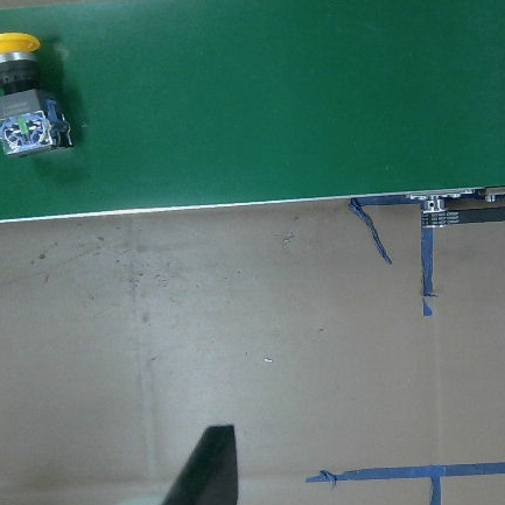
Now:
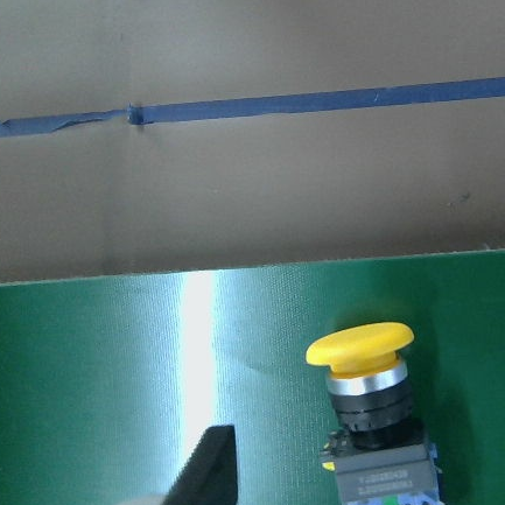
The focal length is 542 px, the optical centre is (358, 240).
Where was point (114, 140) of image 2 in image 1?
out of view
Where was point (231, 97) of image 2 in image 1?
out of view
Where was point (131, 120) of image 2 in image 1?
out of view
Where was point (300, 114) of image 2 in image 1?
out of view
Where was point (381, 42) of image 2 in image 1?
out of view
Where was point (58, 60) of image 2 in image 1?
out of view
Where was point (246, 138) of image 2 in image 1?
out of view
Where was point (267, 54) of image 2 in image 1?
out of view
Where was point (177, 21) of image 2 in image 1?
out of view
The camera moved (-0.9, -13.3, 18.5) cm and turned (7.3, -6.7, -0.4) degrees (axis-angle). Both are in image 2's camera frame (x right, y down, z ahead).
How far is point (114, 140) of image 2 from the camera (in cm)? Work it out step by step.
In image 1: out of view, so can't triangulate
Depth ≈ 30.8 cm
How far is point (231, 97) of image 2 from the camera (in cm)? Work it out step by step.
In image 1: out of view, so can't triangulate
Depth ≈ 30.2 cm
